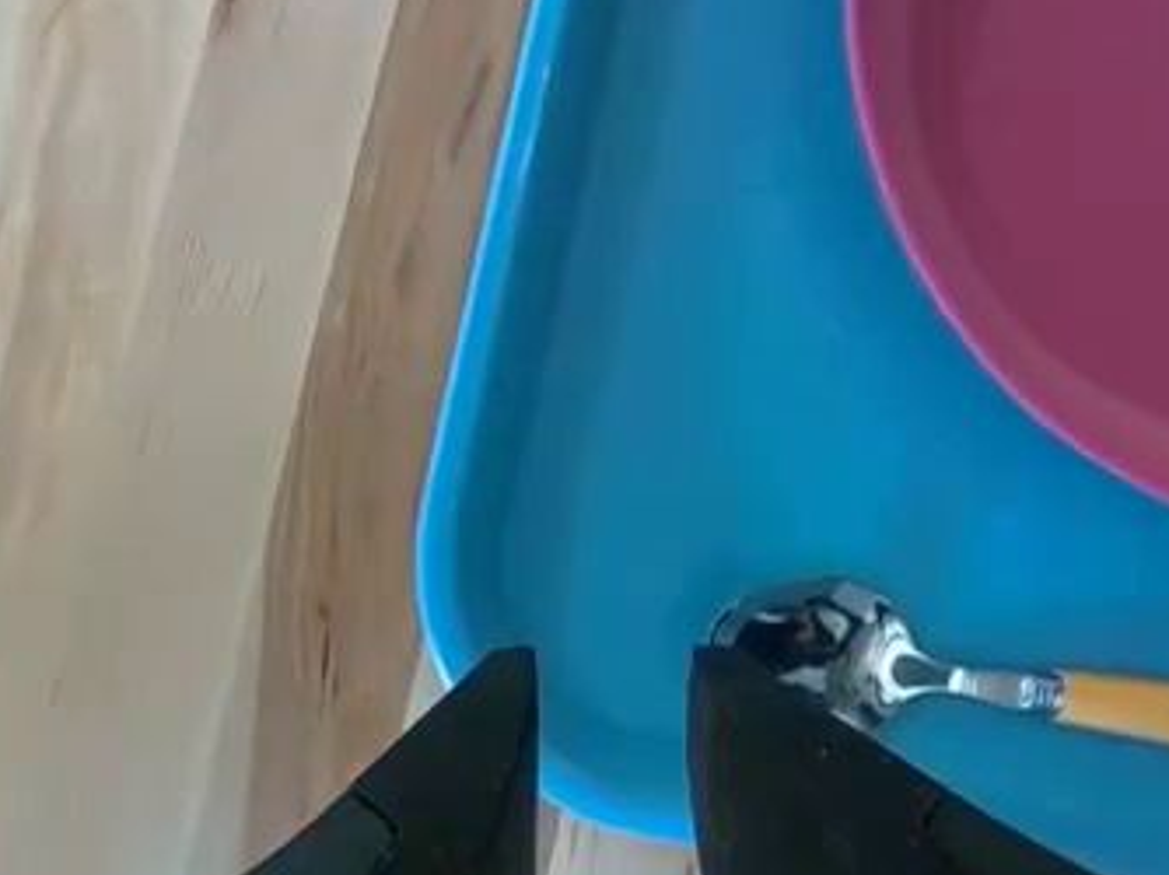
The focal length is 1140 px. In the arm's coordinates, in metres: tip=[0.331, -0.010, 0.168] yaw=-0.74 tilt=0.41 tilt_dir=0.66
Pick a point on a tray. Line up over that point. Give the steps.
Tray: pixel (729, 425)
Where the gripper would land: (516, 625)
Gap right in the picture ≈ 0.055 m
Gap up in the picture ≈ 0.051 m
Picture right, in the arm's axes = (cos(yaw), sin(yaw)) = (cos(-0.74), sin(-0.74)) = (0.738, -0.674)
Picture up, in the arm's axes = (-sin(yaw), cos(yaw)) = (0.674, 0.738)
Move = gap right × picture right + gap up × picture up = 0.055 × (0.738, -0.674) + 0.051 × (0.674, 0.738) = (0.075, 0.001) m
Target = tip + move = (0.331, -0.010) + (0.075, 0.001) = (0.406, -0.009) m
Distance to move = √(0.075² + 0.001²) = 0.075 m
Already lined up (within 0.02 m)? 0.075 ≥ 0.02, so no
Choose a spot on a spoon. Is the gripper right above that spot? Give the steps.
Spoon: pixel (820, 631)
Where the gripper would land: (516, 625)
Gap right in the picture ≈ 0.074 m
Gap up in the picture ≈ -0.002 m
Picture right, in the arm's axes = (cos(yaw), sin(yaw)) = (cos(-0.74), sin(-0.74)) = (0.738, -0.674)
Picture up, in the arm's axes = (-sin(yaw), cos(yaw)) = (0.674, 0.738)
Move = gap right × picture right + gap up × picture up = 0.074 × (0.738, -0.674) + (-0.002) × (0.674, 0.738) = (0.053, -0.051) m
Target = tip + move = (0.331, -0.010) + (0.053, -0.051) = (0.384, -0.061) m
Distance to move = √(0.053² + (-0.051)²) = 0.074 m
Lined up (within 0.02 m)? 0.074 ≥ 0.02, so no
